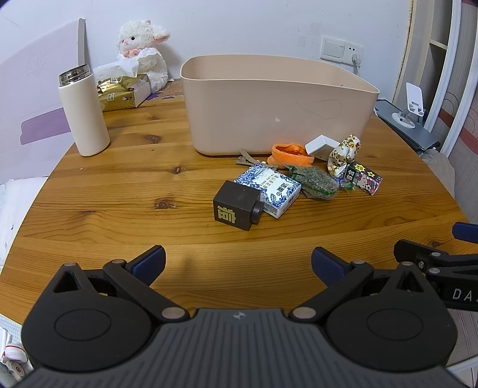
If sunlight bounced off a mirror at the gold tissue pack at (116, 92) and landed on the dark cube at (238, 205), which way in the frame would the reflected light travel, left or right?
Answer:
right
Which way does the small white box at (321, 147) travel if it's shoved inward, toward the photo's middle, left or right?
Answer:
left
